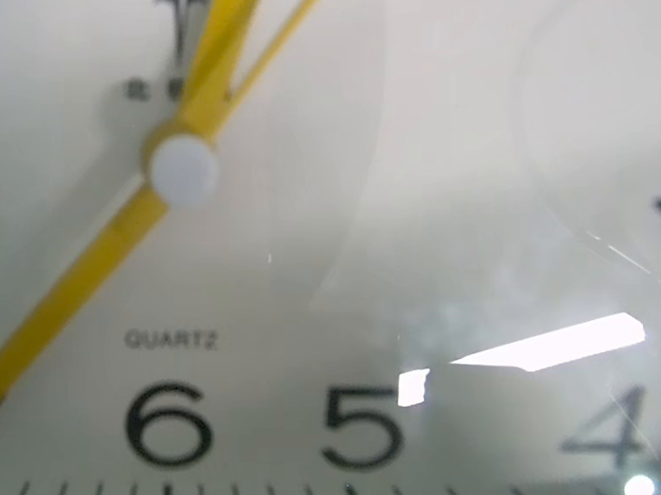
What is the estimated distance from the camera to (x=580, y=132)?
92mm

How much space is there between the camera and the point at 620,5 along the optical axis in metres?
0.090

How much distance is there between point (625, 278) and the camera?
10.1 cm

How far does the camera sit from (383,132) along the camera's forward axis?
8.5cm

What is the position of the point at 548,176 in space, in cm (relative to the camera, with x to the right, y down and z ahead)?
(2.9, -1.0, 9.3)

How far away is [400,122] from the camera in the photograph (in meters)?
0.085

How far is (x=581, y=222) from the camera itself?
9.6cm

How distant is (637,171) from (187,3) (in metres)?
0.066

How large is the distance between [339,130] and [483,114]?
0.020 m

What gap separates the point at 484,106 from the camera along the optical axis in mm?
87

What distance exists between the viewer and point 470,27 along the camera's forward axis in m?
0.083

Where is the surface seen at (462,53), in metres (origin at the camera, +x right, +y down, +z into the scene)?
(0.016, -0.025, 0.084)

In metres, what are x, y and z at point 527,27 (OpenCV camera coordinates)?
(0.025, -0.028, 0.085)

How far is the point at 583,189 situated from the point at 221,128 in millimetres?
52

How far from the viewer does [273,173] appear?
8.2 centimetres
